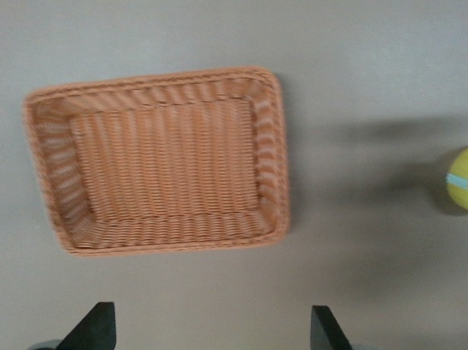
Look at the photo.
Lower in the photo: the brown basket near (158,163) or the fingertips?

the fingertips

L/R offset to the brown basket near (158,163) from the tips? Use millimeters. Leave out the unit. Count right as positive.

-107

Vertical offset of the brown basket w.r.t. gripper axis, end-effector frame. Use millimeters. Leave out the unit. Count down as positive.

-84

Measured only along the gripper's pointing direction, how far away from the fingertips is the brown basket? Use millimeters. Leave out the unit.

356

